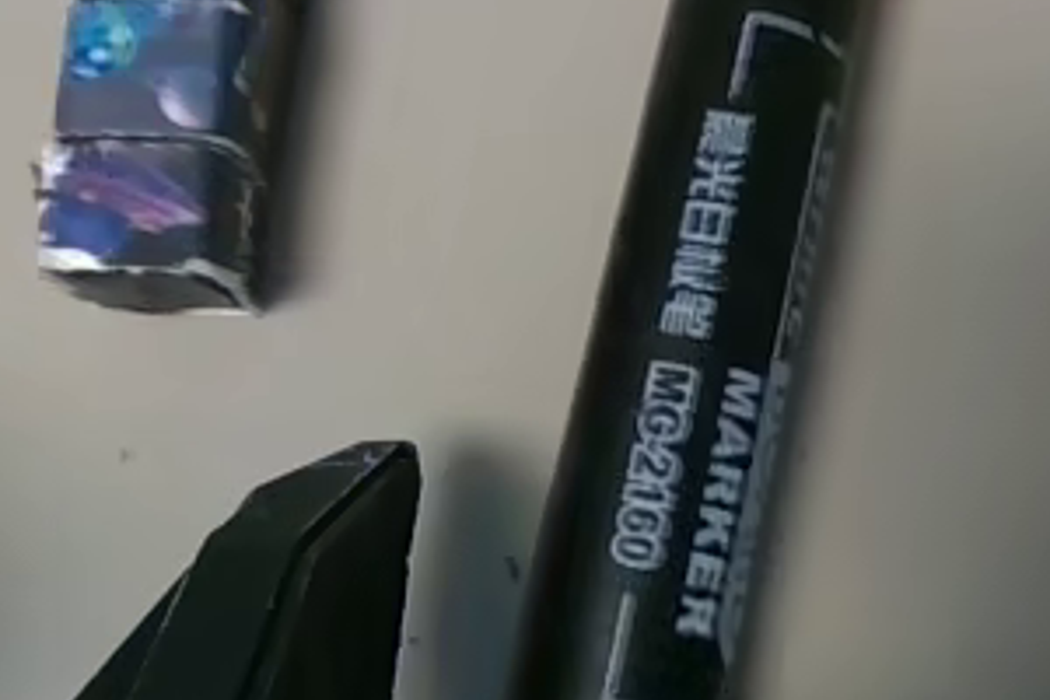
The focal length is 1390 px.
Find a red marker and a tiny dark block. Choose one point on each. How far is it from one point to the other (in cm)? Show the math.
Red marker: at (691, 278), depth ≈ 12.2 cm
Tiny dark block: at (162, 78), depth ≈ 12.8 cm
Difference in the image plane ≈ 5.3 cm
Depth difference = 12.8 - 12.2 = 0.6 cm
Distance = √(difference in the image plane² + depth difference²) = √(5.3² + 0.6²) = 5.3 cm
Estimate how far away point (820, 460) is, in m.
0.134
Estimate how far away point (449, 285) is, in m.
0.139
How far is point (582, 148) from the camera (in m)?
0.142
